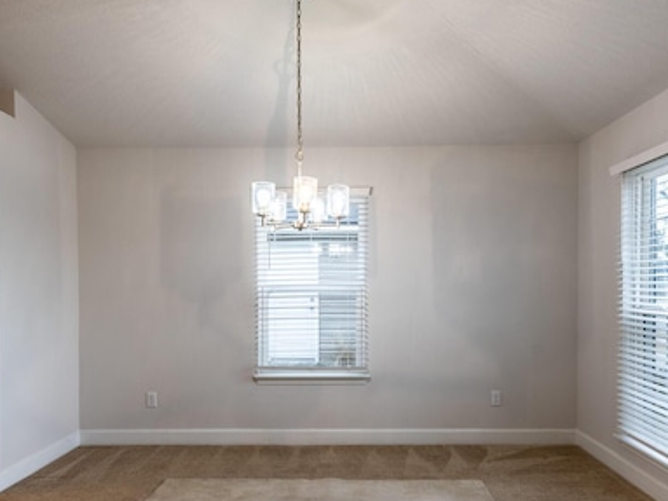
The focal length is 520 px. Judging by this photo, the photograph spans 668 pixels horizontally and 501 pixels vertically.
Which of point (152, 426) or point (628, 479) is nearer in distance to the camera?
point (628, 479)

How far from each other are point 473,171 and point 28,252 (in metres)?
3.41

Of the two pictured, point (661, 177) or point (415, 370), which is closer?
point (661, 177)

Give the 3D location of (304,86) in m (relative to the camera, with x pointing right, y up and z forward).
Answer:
(-0.20, 1.12, 3.69)

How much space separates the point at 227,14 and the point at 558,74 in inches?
79.8

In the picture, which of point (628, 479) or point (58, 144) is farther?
point (58, 144)

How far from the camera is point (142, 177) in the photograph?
4.40 meters

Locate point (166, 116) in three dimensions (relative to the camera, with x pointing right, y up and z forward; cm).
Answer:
(-124, 98, 398)

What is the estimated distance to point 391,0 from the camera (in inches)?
113

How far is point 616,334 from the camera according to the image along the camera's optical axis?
3.55 m

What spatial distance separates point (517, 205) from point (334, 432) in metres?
2.41

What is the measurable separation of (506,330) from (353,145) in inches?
77.8

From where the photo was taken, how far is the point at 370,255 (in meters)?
4.28

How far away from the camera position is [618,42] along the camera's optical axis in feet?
9.28

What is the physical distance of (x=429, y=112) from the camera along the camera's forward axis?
3.91 meters

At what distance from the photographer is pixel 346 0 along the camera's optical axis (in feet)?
9.53

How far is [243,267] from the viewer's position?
432 centimetres

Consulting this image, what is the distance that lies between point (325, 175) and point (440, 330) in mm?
1597

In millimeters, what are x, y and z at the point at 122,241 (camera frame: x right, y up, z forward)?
(-1750, 58, 4362)

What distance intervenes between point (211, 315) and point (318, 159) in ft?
5.13

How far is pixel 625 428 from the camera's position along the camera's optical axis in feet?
11.1
